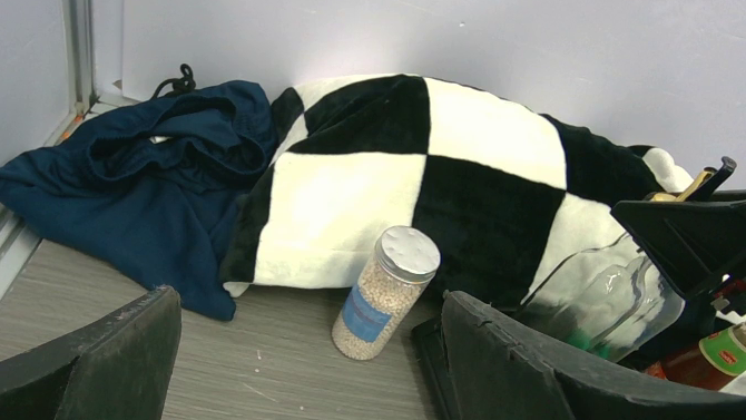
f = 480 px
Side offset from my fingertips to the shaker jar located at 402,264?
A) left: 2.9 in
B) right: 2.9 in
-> B)
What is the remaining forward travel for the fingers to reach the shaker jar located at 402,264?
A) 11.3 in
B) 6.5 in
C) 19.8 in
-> B)
